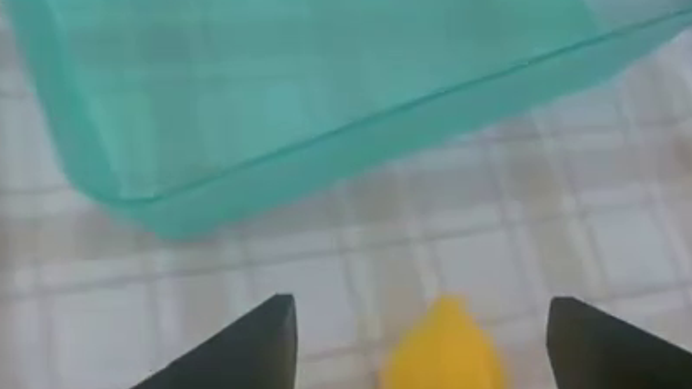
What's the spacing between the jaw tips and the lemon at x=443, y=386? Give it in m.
0.075 m

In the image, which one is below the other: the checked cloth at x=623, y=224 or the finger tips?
The finger tips

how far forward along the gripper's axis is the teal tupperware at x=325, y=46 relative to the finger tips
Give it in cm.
16.4 cm

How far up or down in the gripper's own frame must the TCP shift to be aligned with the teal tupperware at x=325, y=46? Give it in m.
0.046 m up

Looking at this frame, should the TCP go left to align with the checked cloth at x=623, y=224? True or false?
False

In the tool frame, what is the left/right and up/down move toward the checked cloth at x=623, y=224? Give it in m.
0.107 m right, 0.029 m down

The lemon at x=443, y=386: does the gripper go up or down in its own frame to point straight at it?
Down

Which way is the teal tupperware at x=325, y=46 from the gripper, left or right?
Left

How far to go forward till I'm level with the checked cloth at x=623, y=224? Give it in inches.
5.5 in

